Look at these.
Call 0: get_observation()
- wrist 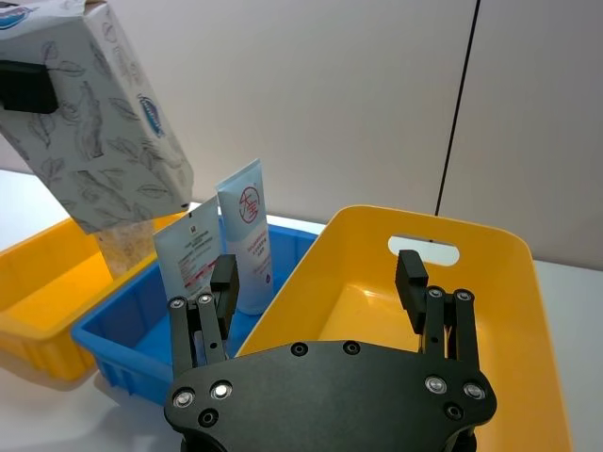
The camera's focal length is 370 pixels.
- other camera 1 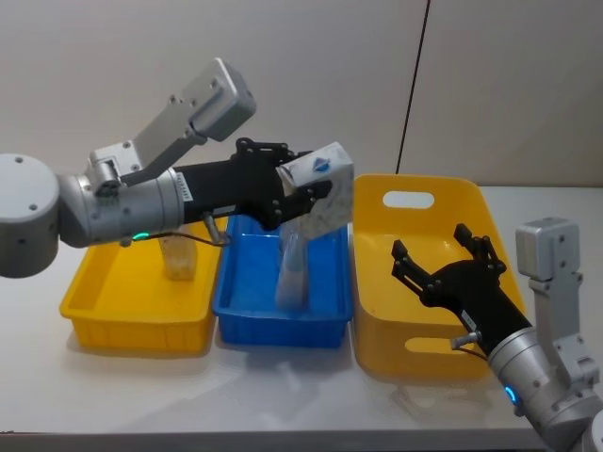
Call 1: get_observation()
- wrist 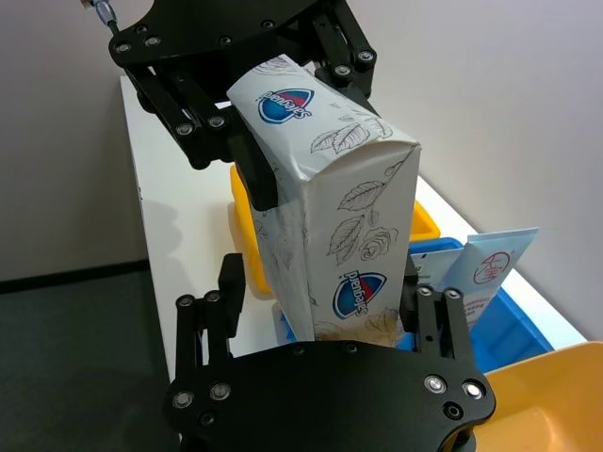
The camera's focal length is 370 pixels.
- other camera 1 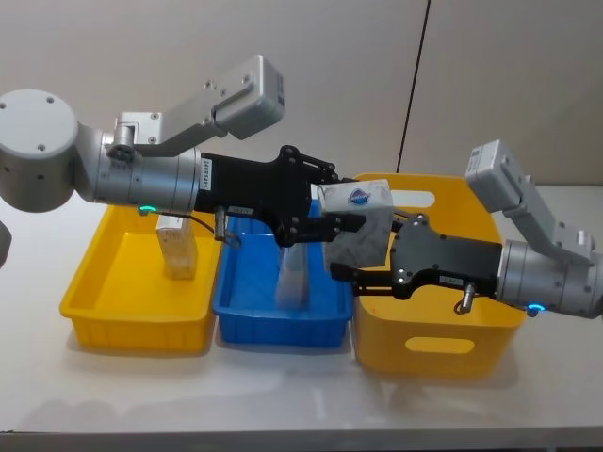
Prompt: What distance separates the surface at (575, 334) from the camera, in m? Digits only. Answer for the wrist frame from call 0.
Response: 0.404

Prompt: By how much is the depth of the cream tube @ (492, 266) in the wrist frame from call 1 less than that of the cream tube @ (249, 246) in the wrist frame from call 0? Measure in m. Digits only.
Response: 0.079

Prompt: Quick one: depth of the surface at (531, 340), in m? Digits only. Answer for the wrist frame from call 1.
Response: 0.378

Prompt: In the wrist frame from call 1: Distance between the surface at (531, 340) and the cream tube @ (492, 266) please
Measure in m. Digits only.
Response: 0.130

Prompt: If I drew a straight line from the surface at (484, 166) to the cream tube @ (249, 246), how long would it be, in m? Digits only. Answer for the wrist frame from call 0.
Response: 0.317

